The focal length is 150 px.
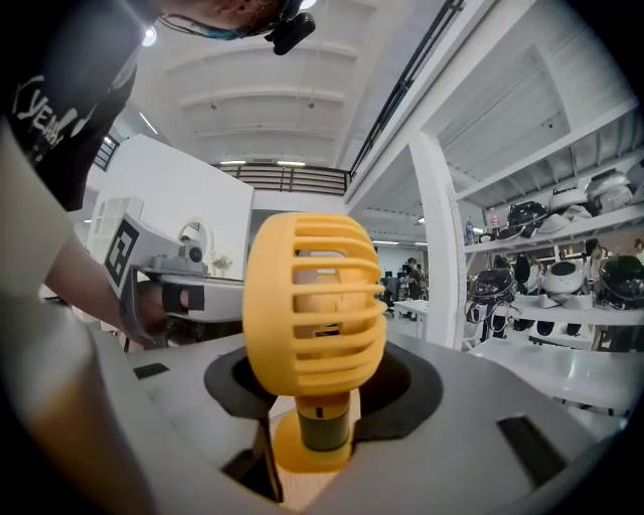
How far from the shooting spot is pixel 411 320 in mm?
3477

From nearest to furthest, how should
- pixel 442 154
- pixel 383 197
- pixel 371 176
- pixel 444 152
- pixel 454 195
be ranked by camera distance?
1. pixel 454 195
2. pixel 442 154
3. pixel 444 152
4. pixel 371 176
5. pixel 383 197

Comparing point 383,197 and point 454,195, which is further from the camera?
point 383,197

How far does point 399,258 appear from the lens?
5336 millimetres

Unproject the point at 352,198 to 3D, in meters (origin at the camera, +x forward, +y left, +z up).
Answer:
(3.231, -0.659, 1.196)

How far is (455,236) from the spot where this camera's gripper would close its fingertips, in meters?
1.399

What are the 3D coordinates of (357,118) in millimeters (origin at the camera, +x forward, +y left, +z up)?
(3195, -920, 3563)

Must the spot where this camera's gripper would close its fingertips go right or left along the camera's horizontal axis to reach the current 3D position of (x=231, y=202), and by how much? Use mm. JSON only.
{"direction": "left", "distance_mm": 1178}

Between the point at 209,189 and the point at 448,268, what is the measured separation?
279.3 cm

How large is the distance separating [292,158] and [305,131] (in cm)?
157.3

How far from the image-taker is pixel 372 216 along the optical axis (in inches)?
148.56

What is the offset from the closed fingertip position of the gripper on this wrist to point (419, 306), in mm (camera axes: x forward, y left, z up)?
(1900, -1462, -764)

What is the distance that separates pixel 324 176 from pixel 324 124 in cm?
280.7

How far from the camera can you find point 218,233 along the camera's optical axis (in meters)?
1.669

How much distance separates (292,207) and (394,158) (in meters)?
2.445

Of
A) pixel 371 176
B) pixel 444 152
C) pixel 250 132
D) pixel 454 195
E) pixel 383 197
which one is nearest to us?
pixel 454 195

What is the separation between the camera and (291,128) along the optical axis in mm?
4774

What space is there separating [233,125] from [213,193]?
526.7cm

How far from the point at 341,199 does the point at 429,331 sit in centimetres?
331.7

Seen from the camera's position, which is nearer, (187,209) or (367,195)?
(187,209)

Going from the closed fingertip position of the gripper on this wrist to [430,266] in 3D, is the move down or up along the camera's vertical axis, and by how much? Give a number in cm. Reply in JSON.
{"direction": "down", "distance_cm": 6.5}

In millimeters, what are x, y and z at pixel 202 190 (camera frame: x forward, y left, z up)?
(1684, 1654, 852)

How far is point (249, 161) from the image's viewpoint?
20.384 feet

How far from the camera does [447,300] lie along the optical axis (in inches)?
37.21

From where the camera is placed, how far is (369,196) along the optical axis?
2.737m

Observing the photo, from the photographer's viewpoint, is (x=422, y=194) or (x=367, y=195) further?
(x=367, y=195)

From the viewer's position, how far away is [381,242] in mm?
5165
